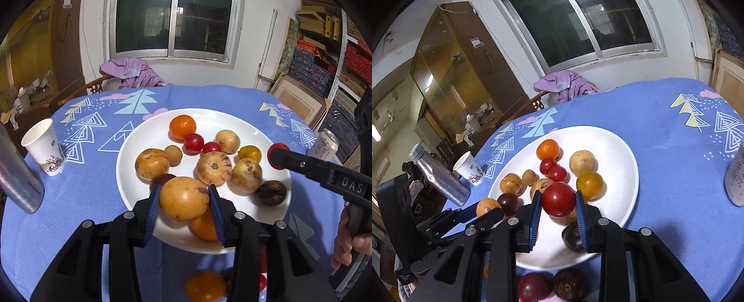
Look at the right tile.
Input: Camera-to-red tomato near <558, 198> range in cm? Leave out the unit.
Output: 11
Input: Tell me the distance from the viewpoint to pixel <482, 67>. I need it in cm. Leave out the unit.
Output: 86
Input: How much distance separates the camera from pixel <587, 113> in cm? Leave out the unit.
Output: 36
Input: What's the camera depth reading for pixel <457, 114> in cm? Leave out the unit.
Output: 131
Input: Distance between pixel <598, 93> and the red tomato near <558, 198> please
I need it in cm. Leave out the unit.
Output: 41
